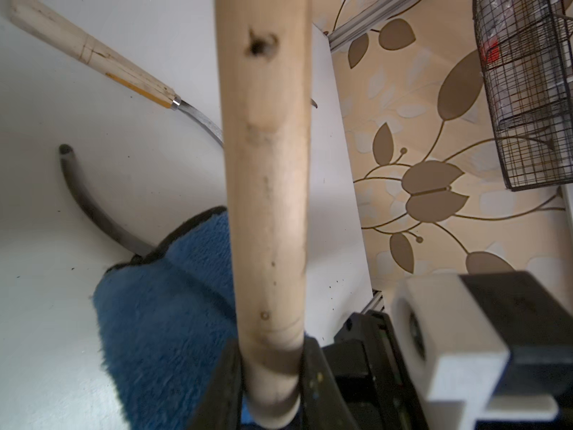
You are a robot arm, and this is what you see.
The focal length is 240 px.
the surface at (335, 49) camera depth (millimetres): 756
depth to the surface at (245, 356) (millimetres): 78
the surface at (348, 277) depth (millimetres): 589
